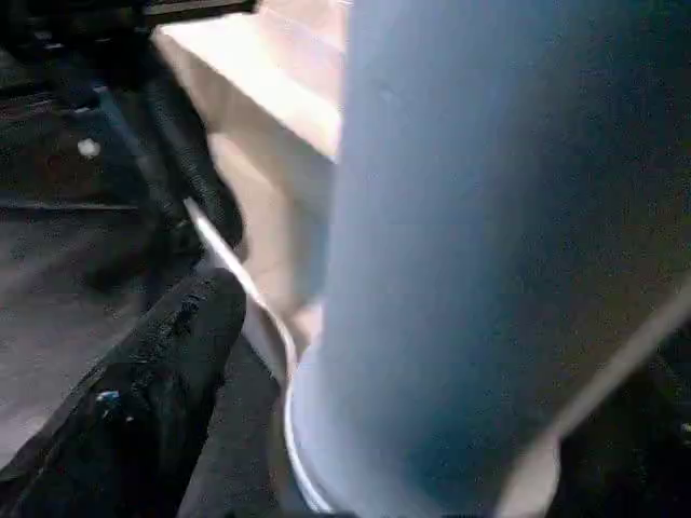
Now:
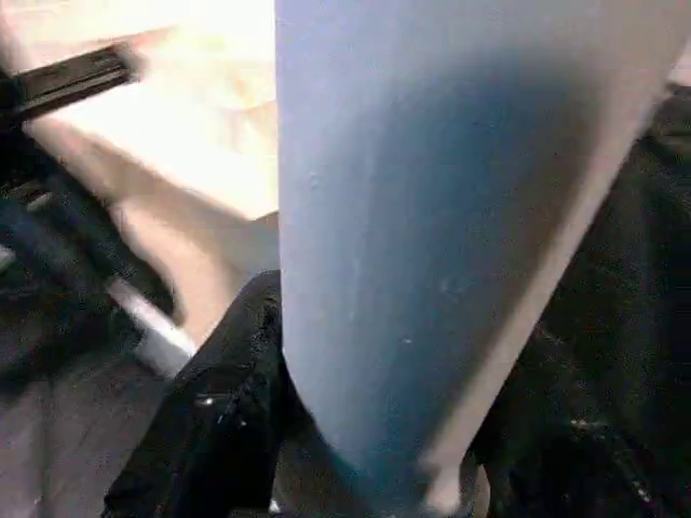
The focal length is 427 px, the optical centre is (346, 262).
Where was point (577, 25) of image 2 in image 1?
out of view
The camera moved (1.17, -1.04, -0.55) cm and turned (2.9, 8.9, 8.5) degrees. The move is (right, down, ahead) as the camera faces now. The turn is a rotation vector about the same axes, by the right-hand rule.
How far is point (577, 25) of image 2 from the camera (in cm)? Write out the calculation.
In image 1: out of view, so can't triangulate
Depth ≈ 3.5 cm
